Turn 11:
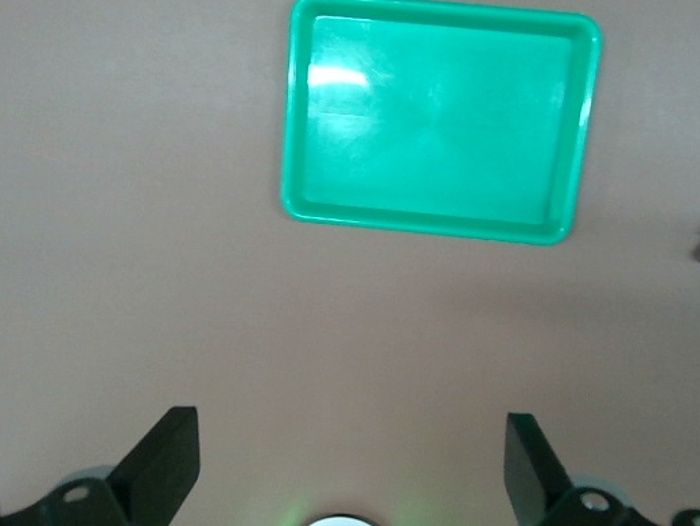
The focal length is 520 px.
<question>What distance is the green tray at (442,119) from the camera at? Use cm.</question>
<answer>59.3cm</answer>
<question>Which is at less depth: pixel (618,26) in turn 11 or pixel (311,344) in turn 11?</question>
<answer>pixel (618,26) in turn 11</answer>
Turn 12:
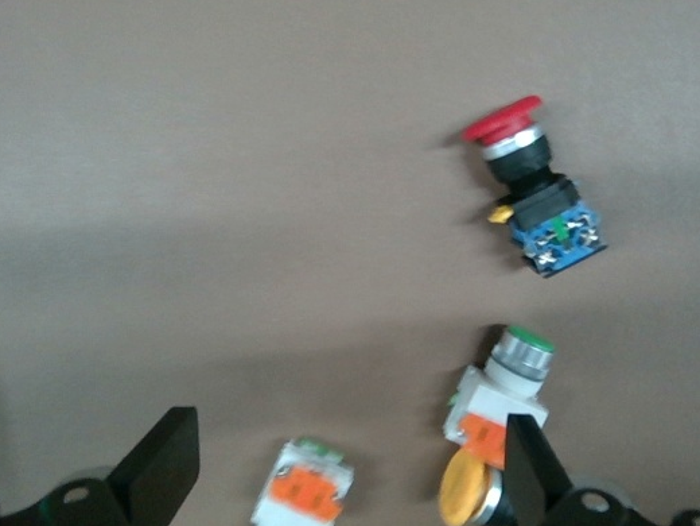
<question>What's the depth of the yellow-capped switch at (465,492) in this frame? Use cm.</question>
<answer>24.7cm</answer>
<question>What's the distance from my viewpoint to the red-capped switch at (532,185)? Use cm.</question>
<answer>22.9cm</answer>
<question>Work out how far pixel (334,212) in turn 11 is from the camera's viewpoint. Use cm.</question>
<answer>62.4cm</answer>
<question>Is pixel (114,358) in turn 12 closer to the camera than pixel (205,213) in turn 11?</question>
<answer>yes</answer>
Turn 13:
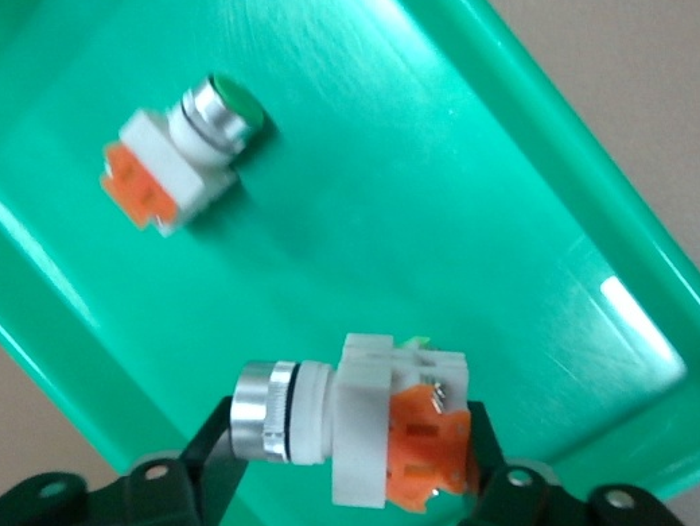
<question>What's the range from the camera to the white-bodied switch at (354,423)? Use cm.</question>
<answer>13.3cm</answer>
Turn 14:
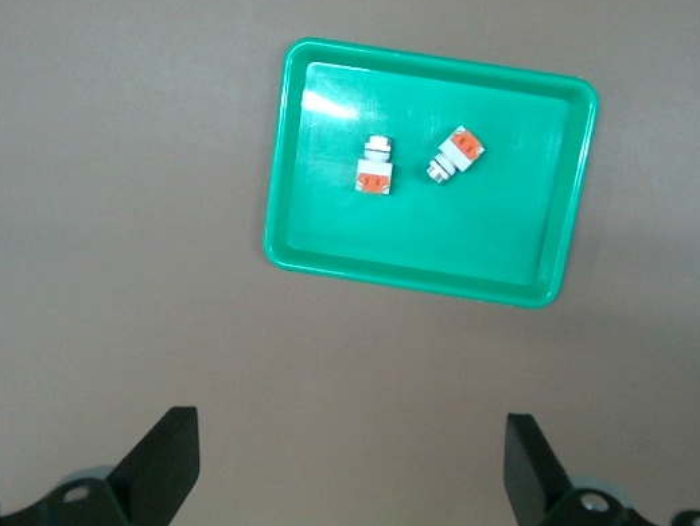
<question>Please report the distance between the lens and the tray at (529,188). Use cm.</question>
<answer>57.5cm</answer>
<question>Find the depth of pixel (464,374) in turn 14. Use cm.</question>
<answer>62.9cm</answer>
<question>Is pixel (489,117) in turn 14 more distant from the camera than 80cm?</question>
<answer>no</answer>
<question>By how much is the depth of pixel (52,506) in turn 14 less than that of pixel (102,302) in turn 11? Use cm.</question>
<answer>58.8cm</answer>
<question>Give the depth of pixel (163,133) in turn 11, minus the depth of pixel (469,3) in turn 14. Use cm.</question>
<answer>9.1cm</answer>
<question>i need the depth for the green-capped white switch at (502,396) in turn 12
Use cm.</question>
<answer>24.3cm</answer>
